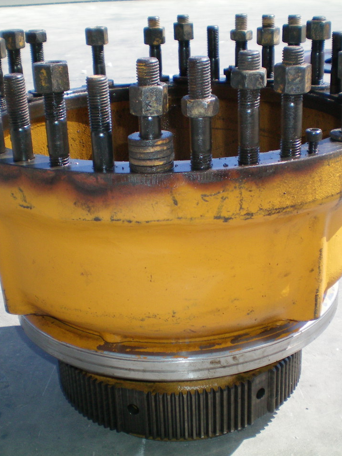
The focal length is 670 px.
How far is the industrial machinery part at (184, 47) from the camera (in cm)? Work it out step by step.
Endpoints: (183, 14), (183, 77)
Actual span: about 13.0 cm
Span in pixels = 77 - 14 = 63 px
Distance = focal length * actual span / span in pixels = 670 * 13.0 / 63 = 138.3 cm
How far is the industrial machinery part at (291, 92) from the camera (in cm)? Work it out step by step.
Endpoints: (292, 45), (292, 157)
Actual span: about 13.3 cm
Span in pixels = 157 - 45 = 112 px
Distance = focal length * actual span / span in pixels = 670 * 13.3 / 112 = 79.6 cm
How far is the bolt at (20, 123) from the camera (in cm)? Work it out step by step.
Endpoints: (13, 73), (24, 161)
Actual span: about 11.1 cm
Span in pixels = sqrt((24 - 13)^2 + (161 - 73)^2) = 89 px
Distance = focal length * actual span / span in pixels = 670 * 11.1 / 89 = 83.6 cm
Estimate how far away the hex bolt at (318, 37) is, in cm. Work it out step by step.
Endpoints: (318, 16), (318, 90)
Actual span: about 13.8 cm
Span in pixels = 90 - 16 = 74 px
Distance = focal length * actual span / span in pixels = 670 * 13.8 / 74 = 124.9 cm
